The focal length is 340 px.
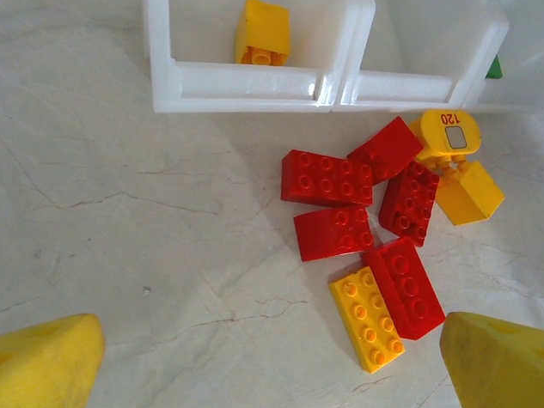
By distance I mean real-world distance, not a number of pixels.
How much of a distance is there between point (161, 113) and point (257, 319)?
148 millimetres

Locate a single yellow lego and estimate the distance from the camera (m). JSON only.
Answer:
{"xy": [263, 33], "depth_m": 0.227}

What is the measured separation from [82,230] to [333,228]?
0.152 metres

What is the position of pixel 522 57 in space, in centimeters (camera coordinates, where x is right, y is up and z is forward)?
(24.8, 14.5, 33.3)

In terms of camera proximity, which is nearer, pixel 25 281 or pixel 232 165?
pixel 25 281

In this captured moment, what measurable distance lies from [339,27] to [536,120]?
0.979 feet

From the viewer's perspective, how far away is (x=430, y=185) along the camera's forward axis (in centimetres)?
26.3

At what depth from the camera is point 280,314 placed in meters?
0.219

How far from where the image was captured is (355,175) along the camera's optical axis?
0.787 feet

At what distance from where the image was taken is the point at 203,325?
0.659ft

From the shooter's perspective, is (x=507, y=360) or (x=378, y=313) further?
(x=378, y=313)

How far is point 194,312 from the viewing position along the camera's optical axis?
0.659 feet

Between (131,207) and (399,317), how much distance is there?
18.9 cm

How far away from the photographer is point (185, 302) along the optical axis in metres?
0.200

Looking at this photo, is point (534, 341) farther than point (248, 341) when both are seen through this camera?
No

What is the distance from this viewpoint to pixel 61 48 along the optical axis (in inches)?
8.32

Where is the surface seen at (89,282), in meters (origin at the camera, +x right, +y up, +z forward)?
(-0.102, -0.044, 0.186)

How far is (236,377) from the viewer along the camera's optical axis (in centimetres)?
20.0
